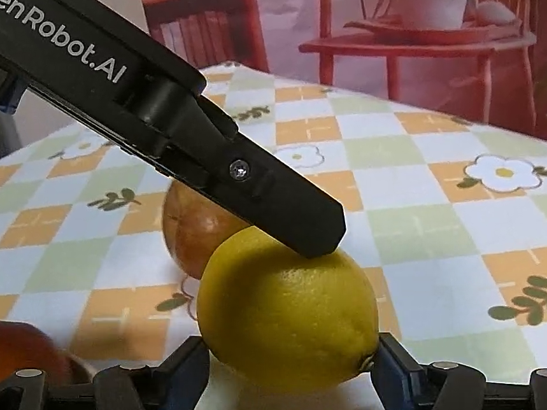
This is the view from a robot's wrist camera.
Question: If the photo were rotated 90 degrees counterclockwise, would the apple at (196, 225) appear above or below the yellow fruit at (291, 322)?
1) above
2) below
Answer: 2

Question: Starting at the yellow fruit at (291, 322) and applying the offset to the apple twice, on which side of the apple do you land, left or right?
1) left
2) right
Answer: 1

